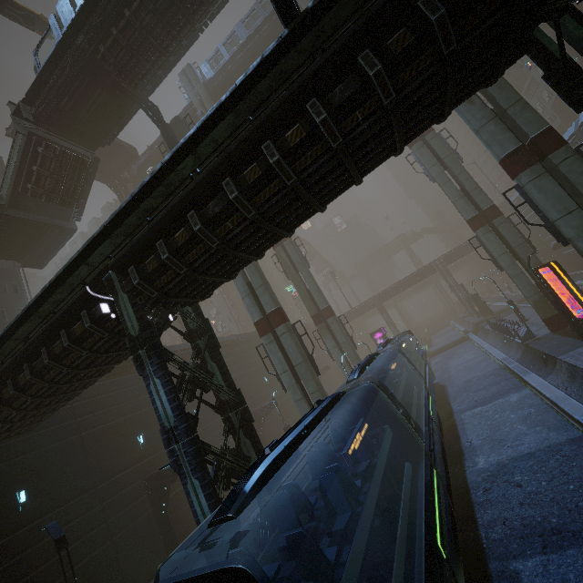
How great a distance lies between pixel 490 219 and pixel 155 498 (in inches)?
1203

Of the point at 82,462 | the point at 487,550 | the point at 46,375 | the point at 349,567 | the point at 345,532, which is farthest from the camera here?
the point at 82,462

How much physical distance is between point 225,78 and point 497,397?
43.2 m

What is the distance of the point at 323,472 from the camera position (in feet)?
25.2

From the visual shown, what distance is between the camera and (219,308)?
5688cm

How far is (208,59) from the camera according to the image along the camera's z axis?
36.9m

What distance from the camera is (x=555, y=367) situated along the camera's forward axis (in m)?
17.0

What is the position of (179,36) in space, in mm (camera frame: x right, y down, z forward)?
(-7142, -16295, 18656)

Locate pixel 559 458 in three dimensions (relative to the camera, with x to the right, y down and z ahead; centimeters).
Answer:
(1002, 625, 1089)

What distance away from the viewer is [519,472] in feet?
37.0

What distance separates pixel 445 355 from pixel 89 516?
38.9 m

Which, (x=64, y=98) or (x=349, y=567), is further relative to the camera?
(x=64, y=98)

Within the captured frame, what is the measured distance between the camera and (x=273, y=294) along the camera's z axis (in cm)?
1856

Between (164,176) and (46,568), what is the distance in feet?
62.0

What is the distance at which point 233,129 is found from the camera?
7289 millimetres

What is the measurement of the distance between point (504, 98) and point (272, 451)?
57.3 ft

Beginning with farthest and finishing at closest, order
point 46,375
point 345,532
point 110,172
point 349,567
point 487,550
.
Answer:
point 110,172
point 46,375
point 487,550
point 345,532
point 349,567

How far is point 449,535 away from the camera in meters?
7.52

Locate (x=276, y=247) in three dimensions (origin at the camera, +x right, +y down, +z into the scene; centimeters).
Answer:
(-155, -457, 3012)

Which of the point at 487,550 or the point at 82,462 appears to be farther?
the point at 82,462

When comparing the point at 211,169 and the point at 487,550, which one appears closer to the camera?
the point at 211,169

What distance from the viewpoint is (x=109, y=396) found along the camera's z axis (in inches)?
789

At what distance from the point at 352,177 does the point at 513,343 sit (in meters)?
25.4
